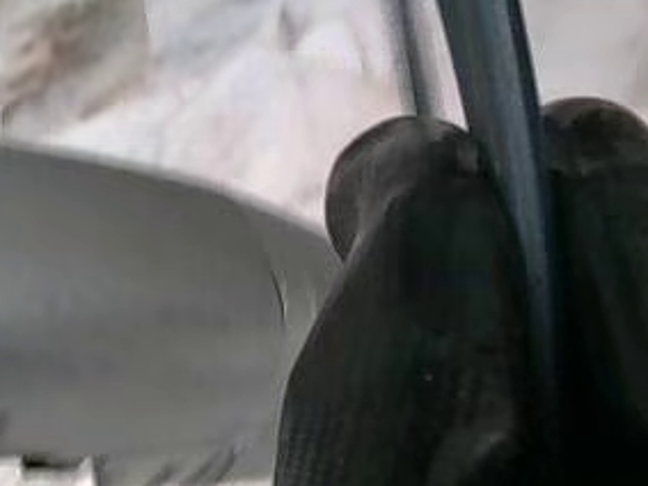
Depth estimate for point 232,345, please.
=> 0.245 m
Is point 115,367 further away from the camera than point 516,106? Return a boolean.
=> true
Give the 3D distance separating point 516,106 and point 147,390.
=> 0.182 m
Which of point 88,425 and point 372,65 is the camera farther from?
=> point 372,65
What depth does the camera see point 85,317 at?
=> 0.224 m
